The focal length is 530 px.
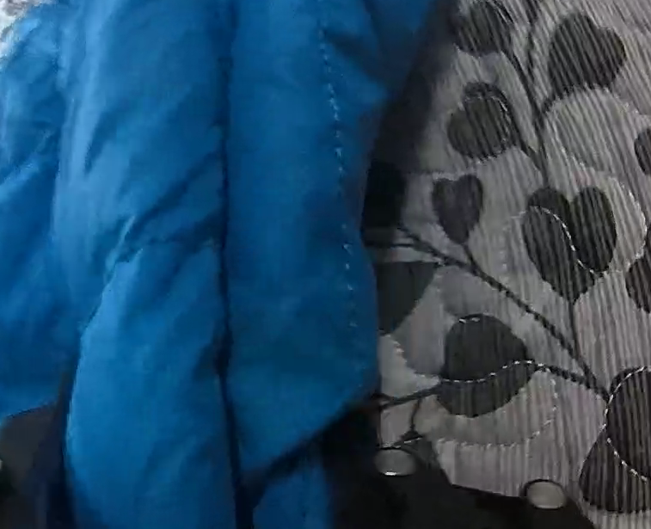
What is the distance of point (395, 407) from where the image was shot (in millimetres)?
118

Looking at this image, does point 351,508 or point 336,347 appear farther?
point 336,347

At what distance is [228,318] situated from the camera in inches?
3.85

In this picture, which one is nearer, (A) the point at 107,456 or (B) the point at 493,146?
(A) the point at 107,456

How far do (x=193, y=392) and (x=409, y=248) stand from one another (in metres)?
0.06

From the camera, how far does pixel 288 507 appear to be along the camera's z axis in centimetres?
8.8

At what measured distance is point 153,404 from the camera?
0.09 metres

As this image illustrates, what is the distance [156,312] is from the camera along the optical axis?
9.1 cm

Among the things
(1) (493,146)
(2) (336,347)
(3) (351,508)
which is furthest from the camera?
(1) (493,146)

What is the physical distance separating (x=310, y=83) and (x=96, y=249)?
55mm

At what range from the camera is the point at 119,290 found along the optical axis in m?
0.09

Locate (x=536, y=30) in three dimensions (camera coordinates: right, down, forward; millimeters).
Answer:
(57, -56, 118)

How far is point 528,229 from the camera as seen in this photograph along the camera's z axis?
0.367ft

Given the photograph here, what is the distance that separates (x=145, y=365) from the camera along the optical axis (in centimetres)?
8.8

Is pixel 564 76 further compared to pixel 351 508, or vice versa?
pixel 564 76

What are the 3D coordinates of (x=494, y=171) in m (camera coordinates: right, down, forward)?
(0.040, -0.021, 0.118)

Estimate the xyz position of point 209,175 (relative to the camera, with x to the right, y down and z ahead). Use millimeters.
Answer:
(-23, -17, 101)

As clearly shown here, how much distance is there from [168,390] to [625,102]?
0.11m

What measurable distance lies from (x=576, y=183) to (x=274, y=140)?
2.65 inches

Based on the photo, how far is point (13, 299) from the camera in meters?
0.15

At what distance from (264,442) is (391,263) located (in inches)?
2.19

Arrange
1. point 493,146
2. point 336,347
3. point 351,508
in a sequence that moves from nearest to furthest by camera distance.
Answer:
point 351,508 → point 336,347 → point 493,146

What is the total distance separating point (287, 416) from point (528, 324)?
0.05 m
